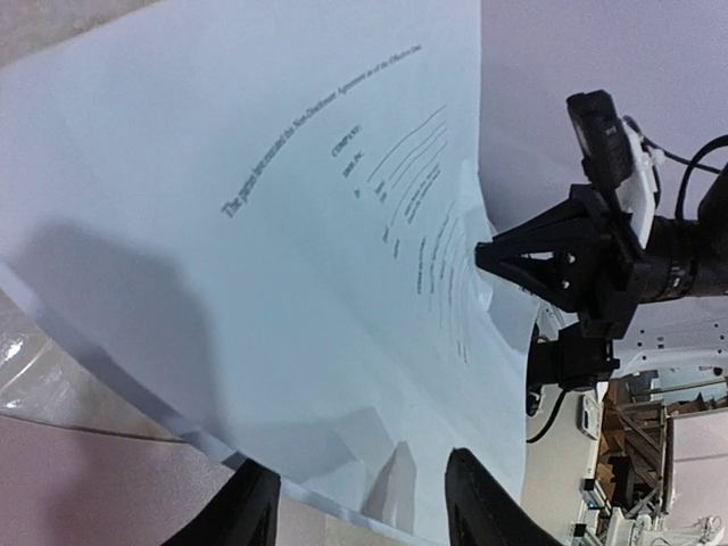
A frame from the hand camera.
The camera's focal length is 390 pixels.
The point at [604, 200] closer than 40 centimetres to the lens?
Yes
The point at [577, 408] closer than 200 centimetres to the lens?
Yes
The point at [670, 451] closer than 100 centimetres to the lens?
No
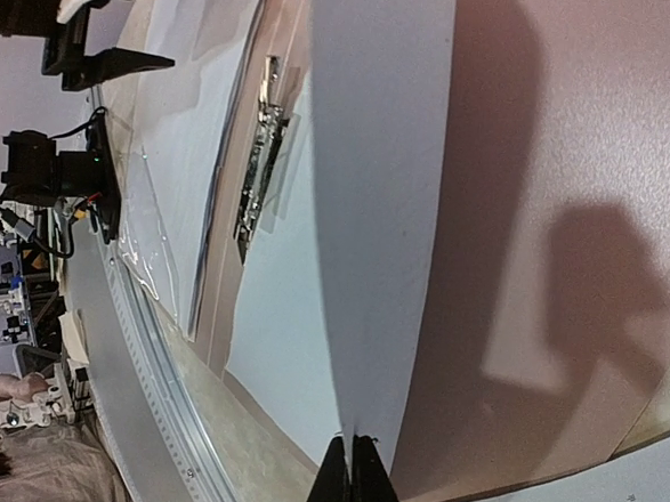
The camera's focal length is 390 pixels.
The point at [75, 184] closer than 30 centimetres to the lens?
No
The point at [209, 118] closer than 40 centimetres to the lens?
Yes
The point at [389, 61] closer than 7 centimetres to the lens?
No
